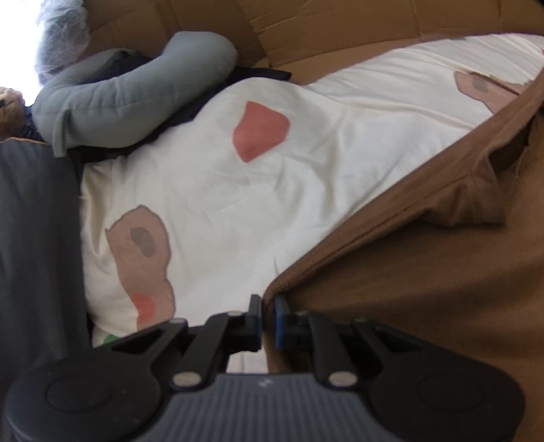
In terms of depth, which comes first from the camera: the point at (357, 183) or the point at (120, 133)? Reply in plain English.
Of the point at (357, 183) and the point at (120, 133), nearest the camera position is the point at (357, 183).
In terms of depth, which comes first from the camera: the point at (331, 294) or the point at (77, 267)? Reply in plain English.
Of the point at (331, 294) and the point at (77, 267), nearest the camera position is the point at (331, 294).
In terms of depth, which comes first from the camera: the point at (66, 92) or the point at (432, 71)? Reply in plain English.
Of the point at (66, 92) and the point at (432, 71), nearest the camera position is the point at (66, 92).
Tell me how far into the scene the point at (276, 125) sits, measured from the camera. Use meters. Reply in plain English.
The scene depth at the point at (276, 125) is 0.233 m.
